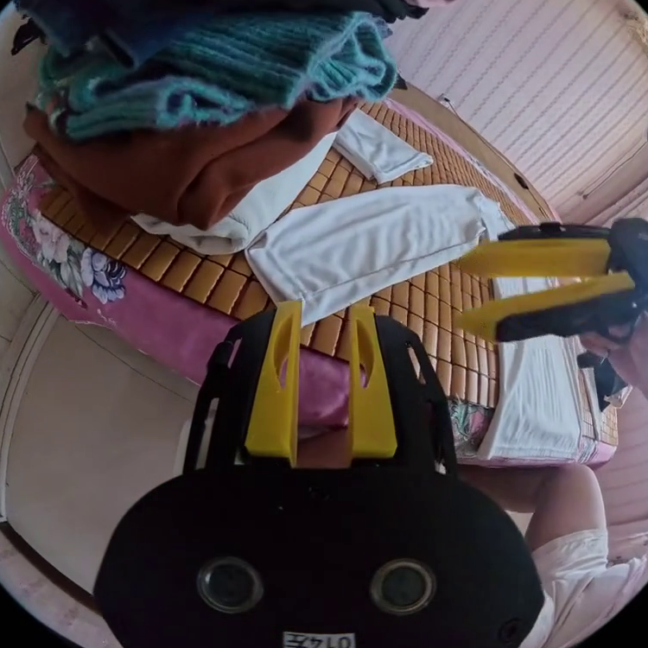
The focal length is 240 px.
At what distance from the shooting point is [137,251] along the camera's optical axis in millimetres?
184

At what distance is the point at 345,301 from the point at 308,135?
0.503 feet

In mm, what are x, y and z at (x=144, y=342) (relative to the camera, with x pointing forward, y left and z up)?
(205, 178, -22)

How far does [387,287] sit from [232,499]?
0.255m

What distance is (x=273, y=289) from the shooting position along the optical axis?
21.3cm

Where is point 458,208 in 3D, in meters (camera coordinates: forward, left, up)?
(0.418, -0.277, 0.232)

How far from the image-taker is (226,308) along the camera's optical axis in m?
0.199

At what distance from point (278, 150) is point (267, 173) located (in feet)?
0.047

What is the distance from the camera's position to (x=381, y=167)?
353 millimetres

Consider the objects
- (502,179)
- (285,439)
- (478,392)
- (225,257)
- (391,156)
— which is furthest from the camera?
(502,179)

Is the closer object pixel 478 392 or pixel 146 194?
pixel 146 194

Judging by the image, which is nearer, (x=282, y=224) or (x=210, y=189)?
(x=210, y=189)

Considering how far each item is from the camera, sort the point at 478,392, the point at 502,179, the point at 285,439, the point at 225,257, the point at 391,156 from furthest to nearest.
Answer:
1. the point at 502,179
2. the point at 391,156
3. the point at 478,392
4. the point at 225,257
5. the point at 285,439

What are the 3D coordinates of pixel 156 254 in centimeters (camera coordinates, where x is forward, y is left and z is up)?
(19.1, 15.8, 6.2)

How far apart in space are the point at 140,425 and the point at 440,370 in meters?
0.759

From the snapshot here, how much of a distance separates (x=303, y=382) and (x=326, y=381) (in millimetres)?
21

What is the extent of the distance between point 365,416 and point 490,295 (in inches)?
15.61

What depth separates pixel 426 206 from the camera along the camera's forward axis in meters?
0.369

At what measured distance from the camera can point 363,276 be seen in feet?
0.839

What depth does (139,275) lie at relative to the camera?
0.183 metres

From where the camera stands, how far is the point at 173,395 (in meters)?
0.615

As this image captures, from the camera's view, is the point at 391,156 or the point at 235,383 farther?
the point at 391,156

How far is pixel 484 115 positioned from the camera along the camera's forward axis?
41.31 inches
